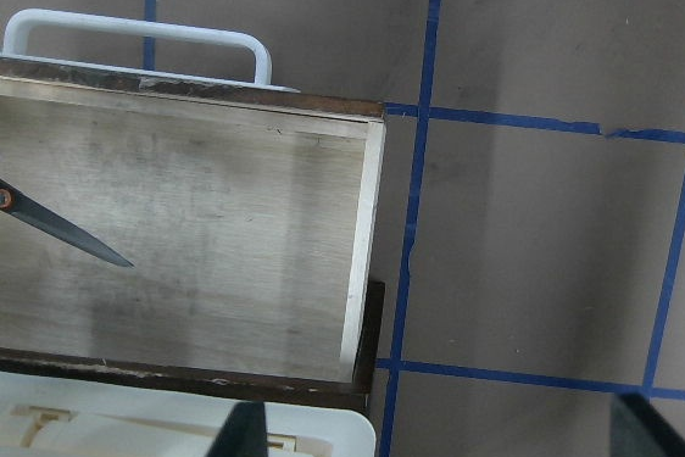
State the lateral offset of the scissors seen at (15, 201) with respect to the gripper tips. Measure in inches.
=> Left: 8.4 in
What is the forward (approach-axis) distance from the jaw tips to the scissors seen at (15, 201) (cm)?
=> About 14.5 cm
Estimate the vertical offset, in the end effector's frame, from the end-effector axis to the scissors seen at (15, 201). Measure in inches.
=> Up: 1.8 in
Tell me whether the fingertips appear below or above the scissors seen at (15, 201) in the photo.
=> Below
